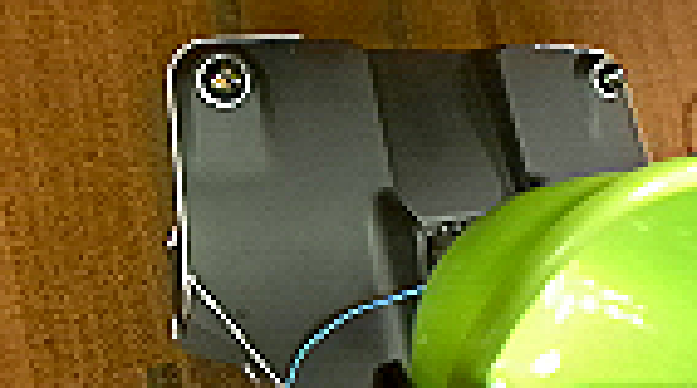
Q: What is the distance between the camera and the wooden floor at (x=36, y=208)?
A: The wooden floor at (x=36, y=208) sits about 64.6 centimetres away.
Q: So how far away from us is the surface at (x=292, y=27) in this picture?
A: Roughly 79.5 centimetres from the viewpoint.
Q: distance camera the surface at (x=154, y=292)
A: 68.5 centimetres or so.
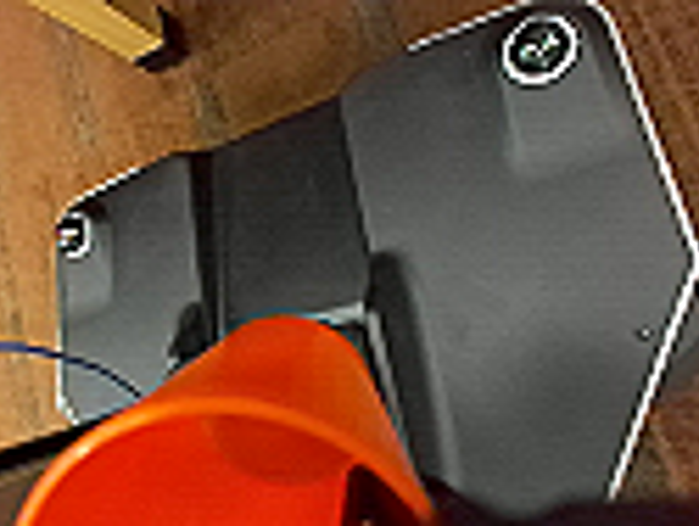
Q: What is the distance between the camera and the orange bowl at (x=232, y=433)?
A: The orange bowl at (x=232, y=433) sits about 15.5 centimetres away.
Q: So how far away from us is the surface at (x=461, y=86) in this picture?
A: Roughly 45.4 centimetres from the viewpoint.
Q: distance camera the surface at (x=271, y=181)
A: 56.2 centimetres or so.
